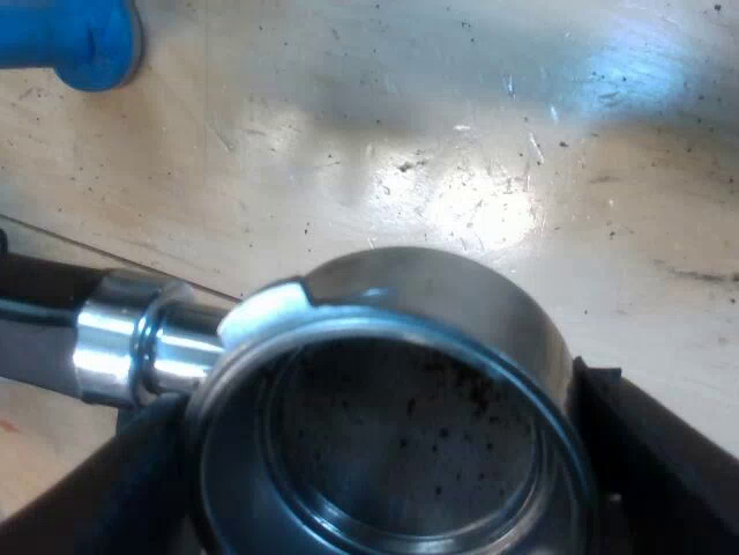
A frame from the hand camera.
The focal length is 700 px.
distance camera pixel (31, 102) about 348 mm
Check whether the distance from the camera to the blue tamper located at (69, 41) exceeds 170 mm. yes
Tell me how far into the scene pixel (280, 234) sits, measured from the camera. about 308 mm
Which is at less depth: pixel (280, 66) or pixel (73, 121)? pixel (280, 66)
What is the direct line distance between pixel (280, 66) and pixel (400, 171)? about 65 mm
Depth to pixel (684, 325), please. about 245 mm
Tell me the distance from the viewpoint to pixel (400, 171). about 274 mm
